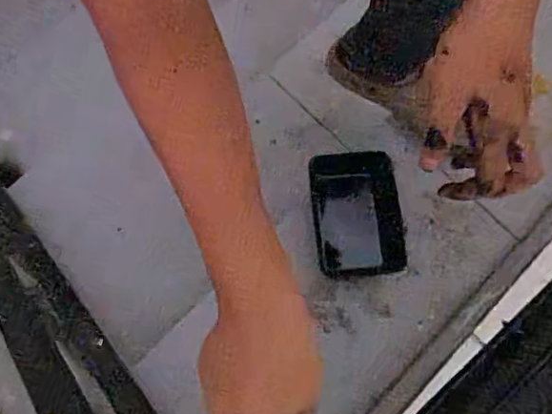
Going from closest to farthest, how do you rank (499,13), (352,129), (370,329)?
(499,13), (370,329), (352,129)

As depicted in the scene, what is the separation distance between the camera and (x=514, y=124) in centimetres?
36.8

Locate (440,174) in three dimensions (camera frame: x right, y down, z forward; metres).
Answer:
(0.244, -0.049, 0.805)

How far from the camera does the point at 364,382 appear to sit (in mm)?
750

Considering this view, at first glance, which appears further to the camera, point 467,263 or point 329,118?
point 329,118

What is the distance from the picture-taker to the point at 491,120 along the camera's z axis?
36.3 cm

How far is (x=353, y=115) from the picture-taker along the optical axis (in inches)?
40.81

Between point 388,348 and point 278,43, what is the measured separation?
60.9cm

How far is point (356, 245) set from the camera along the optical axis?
31.25 inches

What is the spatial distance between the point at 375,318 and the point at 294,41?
0.57 meters

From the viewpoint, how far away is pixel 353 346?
764mm

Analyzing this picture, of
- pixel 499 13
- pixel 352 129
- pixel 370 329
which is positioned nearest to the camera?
pixel 499 13

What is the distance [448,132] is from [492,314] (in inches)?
11.60

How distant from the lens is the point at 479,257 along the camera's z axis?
788 mm

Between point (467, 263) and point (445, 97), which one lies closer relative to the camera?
point (445, 97)

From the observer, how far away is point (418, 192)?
31.50 inches

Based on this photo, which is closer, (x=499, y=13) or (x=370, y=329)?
(x=499, y=13)

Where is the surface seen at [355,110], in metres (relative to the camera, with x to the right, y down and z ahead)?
(0.151, -0.185, 1.035)

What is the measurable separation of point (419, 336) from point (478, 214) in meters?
0.20

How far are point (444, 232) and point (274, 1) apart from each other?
1.821ft

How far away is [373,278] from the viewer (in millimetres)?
782

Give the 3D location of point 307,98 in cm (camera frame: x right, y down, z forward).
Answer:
(6.1, -20.9, 104.7)

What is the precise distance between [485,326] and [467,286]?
0.707ft
